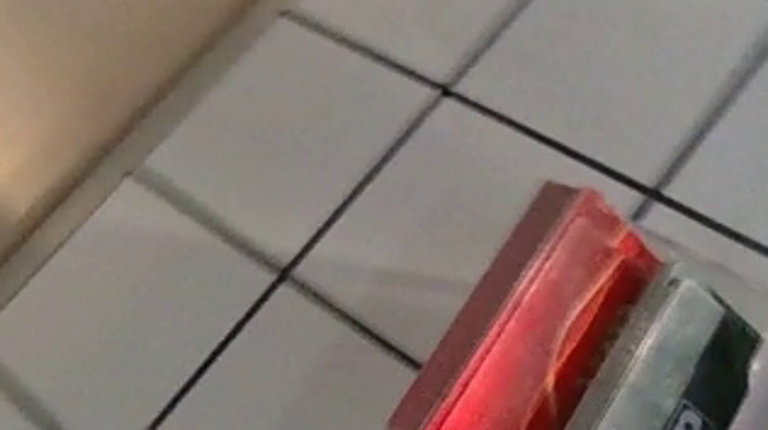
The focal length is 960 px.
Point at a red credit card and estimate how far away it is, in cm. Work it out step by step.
Location: (484, 414)
Edge pixels: (459, 316), (583, 389)
Size in the image = √((583 - 459)² + (389 - 316)²) = 144 px
Real size ≈ 4.0 cm
Depth = focal length × real size / size in the image = 960 × 4.0 / 144 = 26.7 cm
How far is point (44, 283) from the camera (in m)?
0.398
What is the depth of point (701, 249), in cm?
33.2
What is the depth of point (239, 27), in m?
0.445
